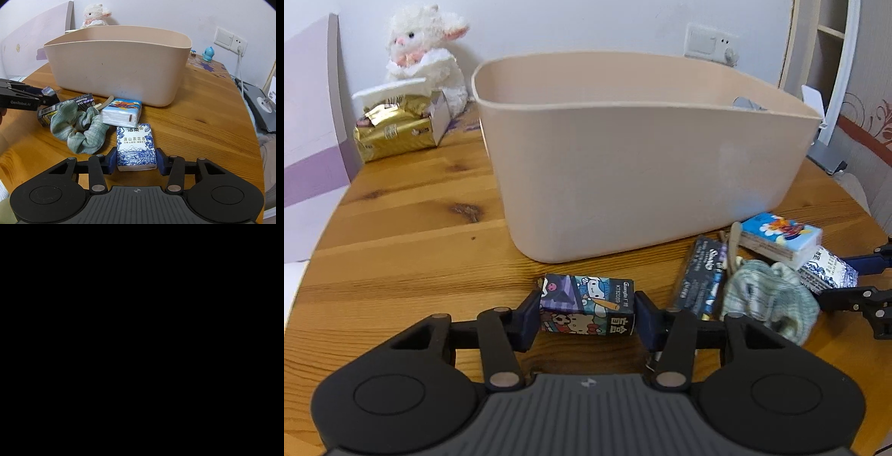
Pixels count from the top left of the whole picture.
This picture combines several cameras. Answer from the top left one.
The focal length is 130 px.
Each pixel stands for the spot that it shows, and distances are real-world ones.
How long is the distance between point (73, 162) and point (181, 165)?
0.077 metres

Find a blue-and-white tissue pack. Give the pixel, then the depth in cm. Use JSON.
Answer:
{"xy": [135, 143], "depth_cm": 14.2}

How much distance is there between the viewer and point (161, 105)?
21.9 centimetres

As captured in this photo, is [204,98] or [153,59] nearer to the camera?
[153,59]

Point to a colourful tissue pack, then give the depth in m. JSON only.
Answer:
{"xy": [122, 112], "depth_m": 0.162}

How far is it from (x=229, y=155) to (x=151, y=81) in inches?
6.98

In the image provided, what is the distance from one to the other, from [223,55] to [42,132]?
0.731 metres

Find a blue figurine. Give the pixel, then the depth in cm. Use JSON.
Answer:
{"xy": [209, 54], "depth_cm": 43.5}

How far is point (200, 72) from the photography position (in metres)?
0.363

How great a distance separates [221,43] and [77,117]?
65.1cm

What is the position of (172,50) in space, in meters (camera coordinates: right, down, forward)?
(0.042, -0.087, 0.139)

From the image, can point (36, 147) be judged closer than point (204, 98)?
Yes

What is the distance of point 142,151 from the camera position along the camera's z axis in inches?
5.32

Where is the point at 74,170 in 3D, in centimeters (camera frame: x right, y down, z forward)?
(-4.2, 3.3, 7.4)

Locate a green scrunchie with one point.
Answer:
(81,131)

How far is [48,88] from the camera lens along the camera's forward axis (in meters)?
0.215

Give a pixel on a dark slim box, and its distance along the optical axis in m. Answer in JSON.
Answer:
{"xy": [83, 102], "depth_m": 0.203}

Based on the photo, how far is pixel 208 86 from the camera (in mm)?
308

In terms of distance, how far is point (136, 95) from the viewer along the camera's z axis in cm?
20.9

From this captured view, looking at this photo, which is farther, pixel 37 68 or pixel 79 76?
pixel 37 68

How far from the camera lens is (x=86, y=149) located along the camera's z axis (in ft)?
0.517

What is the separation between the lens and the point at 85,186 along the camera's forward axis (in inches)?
5.22
